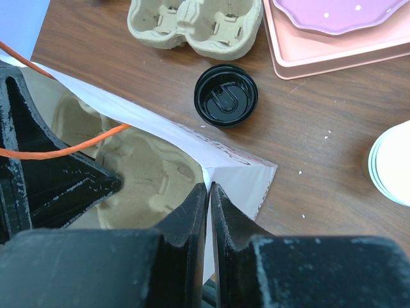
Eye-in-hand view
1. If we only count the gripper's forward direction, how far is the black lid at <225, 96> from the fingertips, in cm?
22.6
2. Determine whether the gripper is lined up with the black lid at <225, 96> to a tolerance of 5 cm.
no
